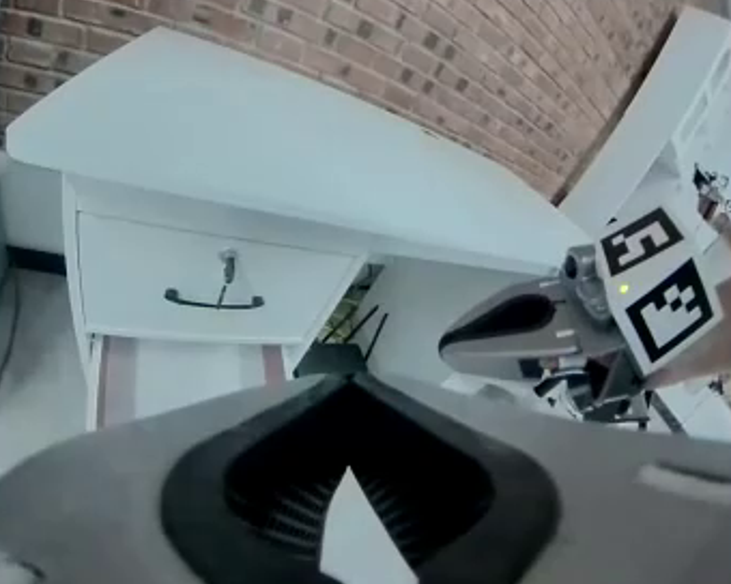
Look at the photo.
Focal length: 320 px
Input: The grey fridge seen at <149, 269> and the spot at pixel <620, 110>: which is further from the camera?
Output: I can't answer that: there isn't a grey fridge in the photo.
Input: Find the dark handle. Give the pixel, then the depth in m.
Output: <218, 301>, 0.341 meters
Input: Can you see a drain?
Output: no
